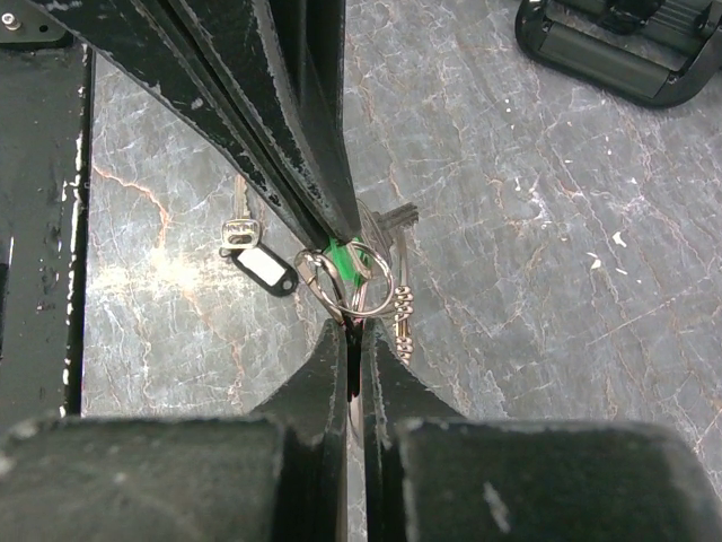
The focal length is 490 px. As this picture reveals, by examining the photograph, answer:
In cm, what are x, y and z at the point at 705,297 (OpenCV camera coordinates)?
(22.9, 1.8, 32.1)

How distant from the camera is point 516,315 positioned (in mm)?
311

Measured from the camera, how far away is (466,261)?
12.55 inches

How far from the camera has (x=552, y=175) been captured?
1.107ft

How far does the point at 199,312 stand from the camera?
0.30 meters

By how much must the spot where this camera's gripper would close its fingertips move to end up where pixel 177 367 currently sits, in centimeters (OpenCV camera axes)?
(-10.9, 4.1, 14.4)

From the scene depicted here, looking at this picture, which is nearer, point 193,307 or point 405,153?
point 193,307

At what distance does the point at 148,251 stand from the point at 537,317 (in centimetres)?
25.2

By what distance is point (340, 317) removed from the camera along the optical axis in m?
0.14

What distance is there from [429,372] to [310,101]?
21.9 centimetres

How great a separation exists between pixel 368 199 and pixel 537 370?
0.505 feet

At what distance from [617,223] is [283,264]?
0.744 ft

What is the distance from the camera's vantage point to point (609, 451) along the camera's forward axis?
3.3 cm

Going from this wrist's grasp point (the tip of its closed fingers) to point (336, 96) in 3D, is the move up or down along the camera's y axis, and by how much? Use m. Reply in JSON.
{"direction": "up", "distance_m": 0.063}

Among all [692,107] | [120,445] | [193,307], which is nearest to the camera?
[120,445]

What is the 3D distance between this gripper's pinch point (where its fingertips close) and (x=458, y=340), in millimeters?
170

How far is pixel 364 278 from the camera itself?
14.0cm

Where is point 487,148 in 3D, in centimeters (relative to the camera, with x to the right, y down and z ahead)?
(8.9, -8.5, 34.0)

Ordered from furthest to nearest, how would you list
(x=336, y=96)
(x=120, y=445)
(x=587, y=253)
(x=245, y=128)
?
1. (x=587, y=253)
2. (x=336, y=96)
3. (x=245, y=128)
4. (x=120, y=445)

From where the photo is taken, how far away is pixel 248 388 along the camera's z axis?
0.29 meters

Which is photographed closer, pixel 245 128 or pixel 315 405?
pixel 315 405

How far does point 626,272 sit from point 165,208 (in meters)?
0.31

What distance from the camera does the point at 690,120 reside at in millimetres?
354

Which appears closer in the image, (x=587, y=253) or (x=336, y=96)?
(x=336, y=96)

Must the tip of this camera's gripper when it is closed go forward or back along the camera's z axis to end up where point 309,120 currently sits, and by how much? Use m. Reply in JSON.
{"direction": "back", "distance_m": 0.040}

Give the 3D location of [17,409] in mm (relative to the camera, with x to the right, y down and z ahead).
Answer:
(-201, 81, 283)

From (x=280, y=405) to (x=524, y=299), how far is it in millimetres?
261
